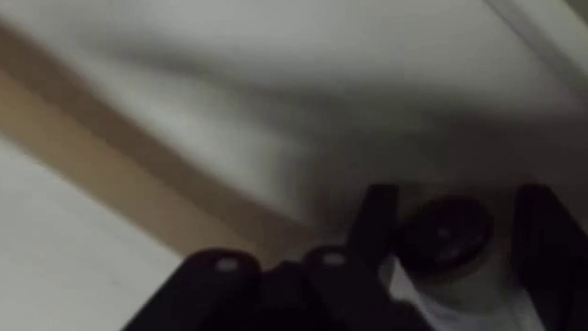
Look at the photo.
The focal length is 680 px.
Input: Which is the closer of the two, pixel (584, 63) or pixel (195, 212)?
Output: Pixel (584, 63)
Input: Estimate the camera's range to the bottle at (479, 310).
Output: 147 mm
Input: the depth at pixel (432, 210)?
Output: 156 mm
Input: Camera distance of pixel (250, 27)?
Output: 144 mm
